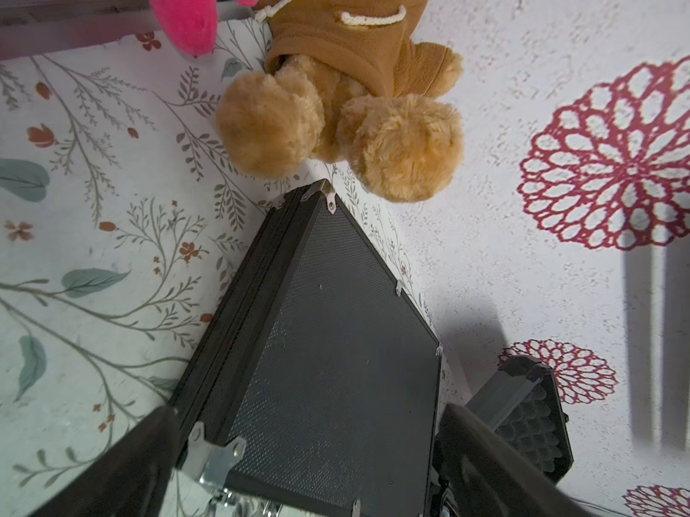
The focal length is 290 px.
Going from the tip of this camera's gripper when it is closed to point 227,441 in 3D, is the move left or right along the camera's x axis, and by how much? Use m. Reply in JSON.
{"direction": "left", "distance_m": 0.047}

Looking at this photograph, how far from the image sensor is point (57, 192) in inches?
5.36

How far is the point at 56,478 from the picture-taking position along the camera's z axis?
0.126 m

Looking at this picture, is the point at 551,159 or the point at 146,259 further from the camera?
the point at 551,159

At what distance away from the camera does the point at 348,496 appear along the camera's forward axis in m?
0.207

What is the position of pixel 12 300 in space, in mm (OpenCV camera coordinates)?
(-155, 19, 119)

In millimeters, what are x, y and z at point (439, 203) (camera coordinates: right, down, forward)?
(139, -79, 454)

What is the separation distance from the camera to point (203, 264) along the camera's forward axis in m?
0.197

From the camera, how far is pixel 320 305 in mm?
201

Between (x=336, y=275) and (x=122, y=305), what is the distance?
0.137 metres

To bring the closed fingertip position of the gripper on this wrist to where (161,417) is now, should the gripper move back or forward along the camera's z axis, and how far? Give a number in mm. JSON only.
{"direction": "back", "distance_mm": 18}

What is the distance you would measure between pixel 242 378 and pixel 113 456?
0.288 ft

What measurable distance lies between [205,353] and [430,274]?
437 mm

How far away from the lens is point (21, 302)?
122mm

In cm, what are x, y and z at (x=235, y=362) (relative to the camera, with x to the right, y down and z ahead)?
(-6.3, 5.5, 15.9)

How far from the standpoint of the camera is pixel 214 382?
0.521 ft

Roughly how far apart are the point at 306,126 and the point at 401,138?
63mm

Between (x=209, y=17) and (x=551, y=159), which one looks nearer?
(x=209, y=17)

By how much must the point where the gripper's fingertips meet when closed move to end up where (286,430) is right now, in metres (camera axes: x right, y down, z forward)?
(-0.025, 0.044, 0.071)

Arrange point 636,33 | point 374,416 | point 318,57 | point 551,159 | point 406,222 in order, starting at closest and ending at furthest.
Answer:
1. point 318,57
2. point 374,416
3. point 636,33
4. point 551,159
5. point 406,222

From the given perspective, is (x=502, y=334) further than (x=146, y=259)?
Yes

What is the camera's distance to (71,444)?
13.2 centimetres

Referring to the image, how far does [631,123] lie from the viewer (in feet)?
1.063

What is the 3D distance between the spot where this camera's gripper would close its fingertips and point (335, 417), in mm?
121

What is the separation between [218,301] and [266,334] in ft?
0.212

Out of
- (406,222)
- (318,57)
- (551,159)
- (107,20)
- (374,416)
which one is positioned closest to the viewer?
(107,20)

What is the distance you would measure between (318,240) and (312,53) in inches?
5.48
